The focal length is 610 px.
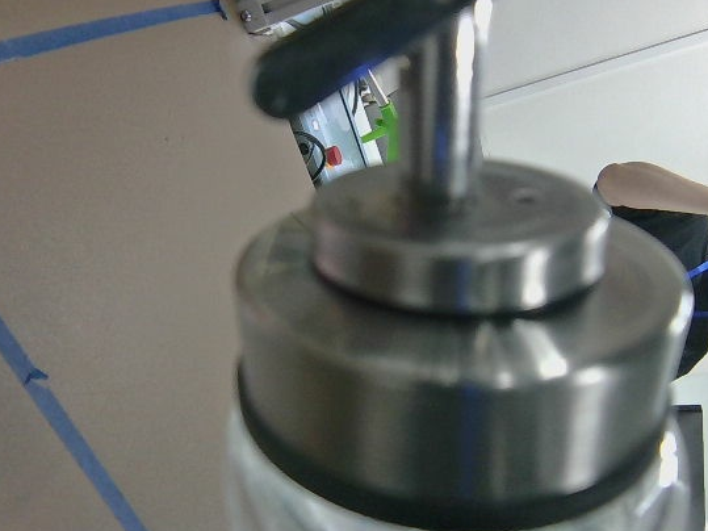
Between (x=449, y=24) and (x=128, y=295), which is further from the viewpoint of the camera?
(x=128, y=295)

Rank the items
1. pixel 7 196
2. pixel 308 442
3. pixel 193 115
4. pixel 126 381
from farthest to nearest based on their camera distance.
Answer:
1. pixel 193 115
2. pixel 126 381
3. pixel 7 196
4. pixel 308 442

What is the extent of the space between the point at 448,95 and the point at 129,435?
0.233 metres

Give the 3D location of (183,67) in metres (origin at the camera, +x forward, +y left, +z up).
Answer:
(0.448, 0.124, 0.143)

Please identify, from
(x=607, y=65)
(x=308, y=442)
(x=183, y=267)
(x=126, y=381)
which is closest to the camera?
(x=308, y=442)

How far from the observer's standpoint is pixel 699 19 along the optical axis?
2100 millimetres

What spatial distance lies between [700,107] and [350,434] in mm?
2444

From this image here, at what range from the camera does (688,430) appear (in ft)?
2.555

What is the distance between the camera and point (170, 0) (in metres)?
0.451

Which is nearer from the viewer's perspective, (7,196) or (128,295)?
(7,196)

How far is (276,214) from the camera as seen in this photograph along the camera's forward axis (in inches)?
21.14

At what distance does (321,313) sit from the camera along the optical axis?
23.4 centimetres

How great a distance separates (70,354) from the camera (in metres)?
0.293

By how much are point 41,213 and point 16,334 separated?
0.062 m

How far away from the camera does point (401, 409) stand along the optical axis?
0.670 ft

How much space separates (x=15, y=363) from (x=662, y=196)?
1.348 m

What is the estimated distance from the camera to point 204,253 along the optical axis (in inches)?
16.50

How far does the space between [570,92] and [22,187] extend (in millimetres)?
2307

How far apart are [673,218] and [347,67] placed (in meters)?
1.437

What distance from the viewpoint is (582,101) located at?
2291 millimetres

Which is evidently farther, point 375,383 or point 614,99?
point 614,99

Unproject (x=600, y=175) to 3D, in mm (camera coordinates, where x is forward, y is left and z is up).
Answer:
(1393, -569, 207)

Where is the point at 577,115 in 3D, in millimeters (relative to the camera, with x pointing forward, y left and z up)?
(2314, -852, 574)
